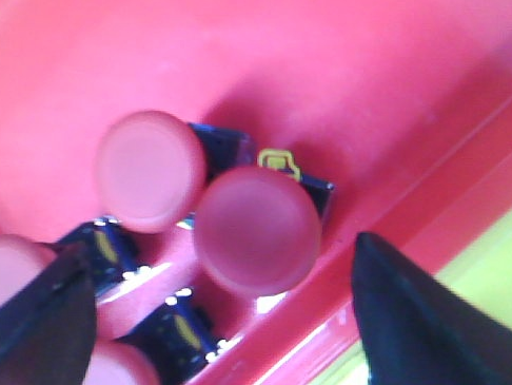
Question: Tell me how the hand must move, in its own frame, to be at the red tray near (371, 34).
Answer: Right by 6.1 centimeters, up by 3.7 centimeters and forward by 11.2 centimeters

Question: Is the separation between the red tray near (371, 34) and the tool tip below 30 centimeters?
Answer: Yep

